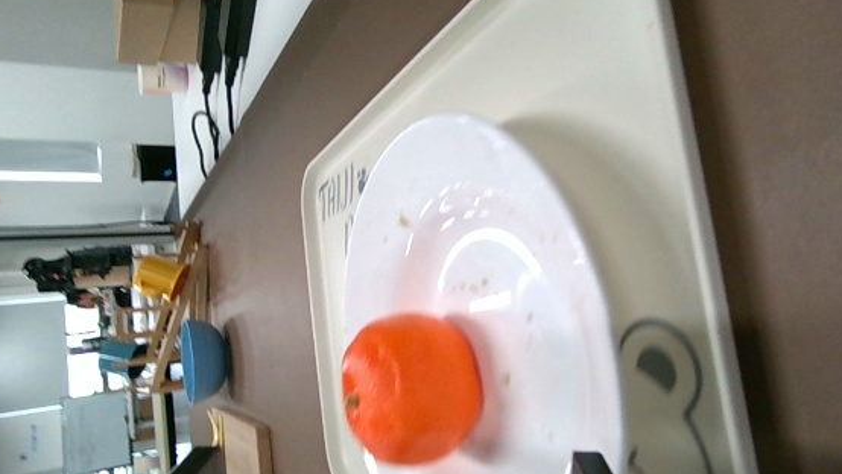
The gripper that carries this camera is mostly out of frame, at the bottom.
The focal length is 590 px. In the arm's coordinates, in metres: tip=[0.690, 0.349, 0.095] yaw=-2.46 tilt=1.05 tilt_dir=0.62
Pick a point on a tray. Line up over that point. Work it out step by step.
Tray: pixel (561, 53)
Where the gripper would land: (613, 411)
Offset right in the image ≈ -0.042 m
Offset up in the image ≈ 0.134 m
Image right, in the arm's axes = (cos(yaw), sin(yaw)) = (cos(-2.46), sin(-2.46)) = (-0.777, -0.630)
Image up, in the arm's axes = (-sin(yaw), cos(yaw)) = (0.630, -0.777)
Move = offset right × image right + offset up × image up = -0.042 × (-0.777, -0.630) + 0.134 × (0.630, -0.777) = (0.117, -0.078) m
Goal = tip + move = (0.690, 0.349) + (0.117, -0.078) = (0.807, 0.271) m
Distance to move = √(0.117² + (-0.078)²) = 0.141 m
Lined up already (within 0.02 m)? 0.141 ≥ 0.02, so no
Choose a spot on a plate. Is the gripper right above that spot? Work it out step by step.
Plate: pixel (465, 239)
Where the gripper would land: (613, 411)
Offset right in the image ≈ -0.103 m
Offset up in the image ≈ 0.056 m
Image right, in the arm's axes = (cos(yaw), sin(yaw)) = (cos(-2.46), sin(-2.46)) = (-0.777, -0.630)
Image up, in the arm's axes = (-sin(yaw), cos(yaw)) = (0.630, -0.777)
Move = offset right × image right + offset up × image up = -0.103 × (-0.777, -0.630) + 0.056 × (0.630, -0.777) = (0.115, 0.021) m
Goal = tip + move = (0.690, 0.349) + (0.115, 0.021) = (0.805, 0.370) m
Distance to move = √(0.115² + 0.021²) = 0.117 m
Lined up (within 0.02 m)? 0.117 ≥ 0.02, so no
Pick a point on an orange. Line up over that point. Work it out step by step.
Orange: pixel (412, 385)
Where the gripper would land: (613, 411)
Offset right in the image ≈ -0.092 m
Offset up in the image ≈ -0.009 m, after correcting for the viewing angle (in raw pixels, the point is above the landing spot)
Image right, in the arm's axes = (cos(yaw), sin(yaw)) = (cos(-2.46), sin(-2.46)) = (-0.777, -0.630)
Image up, in the arm's axes = (-sin(yaw), cos(yaw)) = (0.630, -0.777)
Move = offset right × image right + offset up × image up = -0.092 × (-0.777, -0.630) + (-0.009) × (0.630, -0.777) = (0.066, 0.065) m
Goal = tip + move = (0.690, 0.349) + (0.066, 0.065) = (0.756, 0.414) m
Distance to move = √(0.066² + 0.065²) = 0.093 m
Lined up already (within 0.02 m)? 0.093 ≥ 0.02, so no
